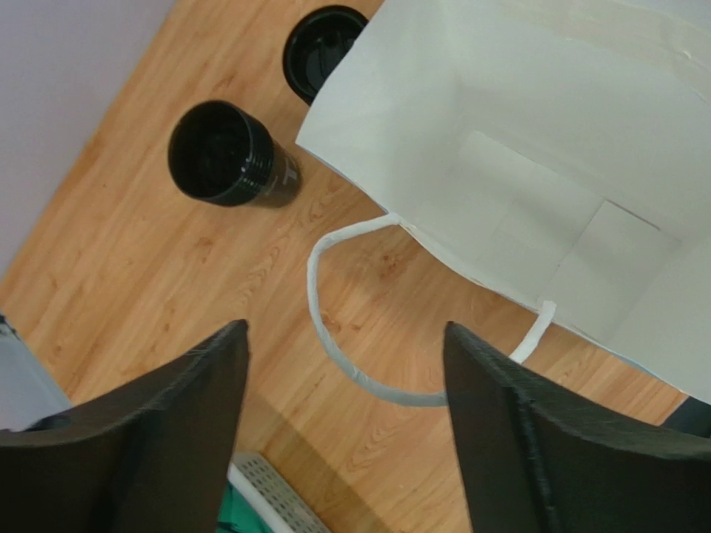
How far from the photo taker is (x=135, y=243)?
23.70 inches

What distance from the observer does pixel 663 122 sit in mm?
265

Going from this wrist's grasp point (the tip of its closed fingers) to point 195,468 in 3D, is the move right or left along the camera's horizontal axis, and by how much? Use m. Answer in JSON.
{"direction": "left", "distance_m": 0.029}

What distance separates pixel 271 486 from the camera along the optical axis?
470mm

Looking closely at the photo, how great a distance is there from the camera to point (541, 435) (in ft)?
0.241

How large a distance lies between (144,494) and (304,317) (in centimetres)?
45.0

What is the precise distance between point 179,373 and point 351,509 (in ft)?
1.508

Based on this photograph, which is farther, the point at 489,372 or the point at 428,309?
the point at 428,309

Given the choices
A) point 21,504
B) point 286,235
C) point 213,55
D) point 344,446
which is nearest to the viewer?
point 21,504

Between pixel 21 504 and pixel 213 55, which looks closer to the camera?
pixel 21 504

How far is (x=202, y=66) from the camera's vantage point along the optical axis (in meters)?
0.583

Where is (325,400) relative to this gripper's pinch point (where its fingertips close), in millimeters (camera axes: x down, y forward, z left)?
(121, 359, 29)

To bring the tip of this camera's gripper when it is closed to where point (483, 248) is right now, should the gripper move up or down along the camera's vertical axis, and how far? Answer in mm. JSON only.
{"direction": "up", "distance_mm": 38}

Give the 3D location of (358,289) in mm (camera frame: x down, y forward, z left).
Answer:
(24, 504, -2)

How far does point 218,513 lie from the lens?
114mm

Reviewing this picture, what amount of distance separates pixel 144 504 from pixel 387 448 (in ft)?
1.452

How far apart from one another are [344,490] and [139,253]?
375 millimetres

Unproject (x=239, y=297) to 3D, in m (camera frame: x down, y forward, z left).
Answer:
(0.036, 0.549, 0.133)

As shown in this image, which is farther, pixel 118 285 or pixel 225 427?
pixel 118 285

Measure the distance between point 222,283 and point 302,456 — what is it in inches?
8.42

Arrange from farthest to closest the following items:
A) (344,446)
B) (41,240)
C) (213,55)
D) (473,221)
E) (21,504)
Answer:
(41,240)
(213,55)
(344,446)
(473,221)
(21,504)

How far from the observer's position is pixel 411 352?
482 millimetres

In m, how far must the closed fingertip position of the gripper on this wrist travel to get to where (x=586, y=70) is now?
0.217

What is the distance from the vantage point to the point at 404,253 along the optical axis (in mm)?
490

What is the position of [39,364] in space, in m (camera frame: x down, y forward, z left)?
(0.144, 0.691, 0.464)

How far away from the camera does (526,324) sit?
449 millimetres

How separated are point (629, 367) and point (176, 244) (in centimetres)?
49.8
